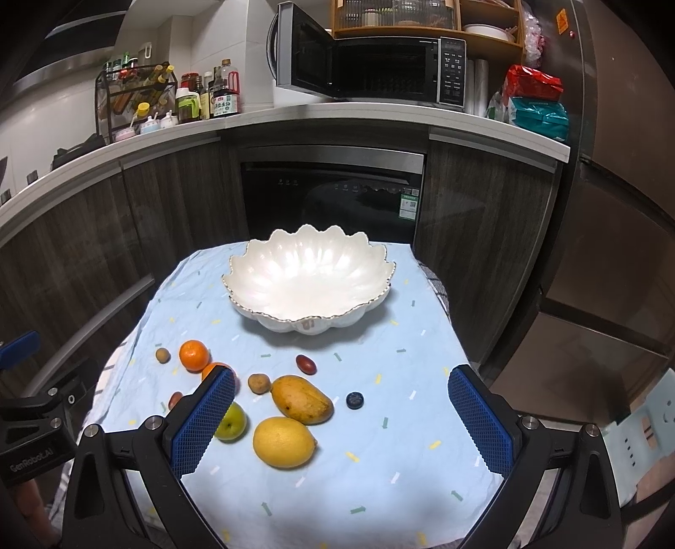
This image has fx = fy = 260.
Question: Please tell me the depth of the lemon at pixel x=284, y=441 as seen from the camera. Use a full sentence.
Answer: From the viewpoint of this photo, the lemon at pixel x=284, y=441 is 20.9 cm away.

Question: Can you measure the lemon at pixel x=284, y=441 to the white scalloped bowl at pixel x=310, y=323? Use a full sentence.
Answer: The distance of the lemon at pixel x=284, y=441 from the white scalloped bowl at pixel x=310, y=323 is about 15.1 cm.

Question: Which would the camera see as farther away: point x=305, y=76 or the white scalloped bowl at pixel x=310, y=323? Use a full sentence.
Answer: Comparing point x=305, y=76 with the white scalloped bowl at pixel x=310, y=323, the object at greater depth is point x=305, y=76.

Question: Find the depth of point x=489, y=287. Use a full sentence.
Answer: The photo places point x=489, y=287 at a depth of 62.7 cm.

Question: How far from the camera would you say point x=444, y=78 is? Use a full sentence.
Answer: Judging by eye, point x=444, y=78 is 50.9 cm from the camera.

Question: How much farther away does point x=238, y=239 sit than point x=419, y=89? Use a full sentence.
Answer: Depth-wise, point x=238, y=239 exceeds point x=419, y=89 by 32.6 cm.

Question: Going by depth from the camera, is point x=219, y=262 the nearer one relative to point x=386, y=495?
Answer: no

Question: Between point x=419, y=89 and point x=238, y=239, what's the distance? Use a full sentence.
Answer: The estimated distance from point x=238, y=239 to point x=419, y=89 is 81.5 cm.

